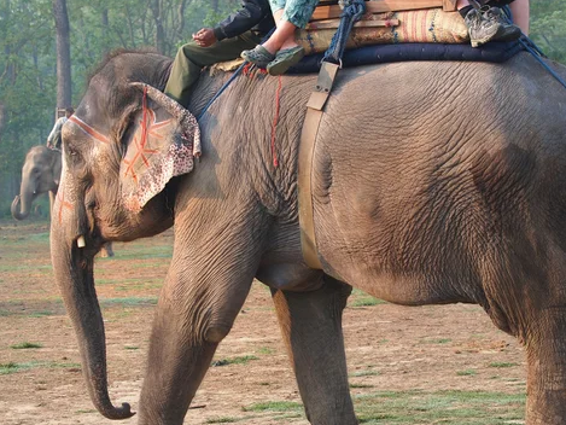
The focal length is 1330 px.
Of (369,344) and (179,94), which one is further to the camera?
(369,344)

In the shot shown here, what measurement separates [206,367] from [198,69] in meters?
1.37

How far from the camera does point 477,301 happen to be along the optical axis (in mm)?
5267

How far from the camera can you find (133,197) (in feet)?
19.8

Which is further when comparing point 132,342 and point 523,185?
point 132,342

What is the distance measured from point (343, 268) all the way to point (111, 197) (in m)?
1.33

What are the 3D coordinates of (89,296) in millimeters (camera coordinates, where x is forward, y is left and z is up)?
(6357, 922, -401)

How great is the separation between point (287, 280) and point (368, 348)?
4280mm

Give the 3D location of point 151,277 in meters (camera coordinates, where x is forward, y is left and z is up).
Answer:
(18.07, 1.79, -0.88)

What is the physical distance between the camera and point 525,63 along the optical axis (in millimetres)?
5246

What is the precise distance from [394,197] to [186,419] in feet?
8.35

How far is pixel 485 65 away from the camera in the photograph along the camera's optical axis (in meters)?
5.20

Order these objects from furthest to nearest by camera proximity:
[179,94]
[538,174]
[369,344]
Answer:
[369,344]
[179,94]
[538,174]

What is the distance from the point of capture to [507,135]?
501 centimetres

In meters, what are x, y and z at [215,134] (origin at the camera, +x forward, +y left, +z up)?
(5.82, 0.30, 0.34)

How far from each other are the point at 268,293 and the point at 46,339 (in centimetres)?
457

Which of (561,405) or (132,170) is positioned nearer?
(561,405)

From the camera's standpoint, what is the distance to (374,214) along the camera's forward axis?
5312 mm

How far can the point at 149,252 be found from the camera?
23575 millimetres

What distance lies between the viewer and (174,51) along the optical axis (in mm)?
51642

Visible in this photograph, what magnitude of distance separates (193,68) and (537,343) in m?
2.05

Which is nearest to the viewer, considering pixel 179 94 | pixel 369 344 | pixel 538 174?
pixel 538 174

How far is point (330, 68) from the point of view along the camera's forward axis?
5.51 meters
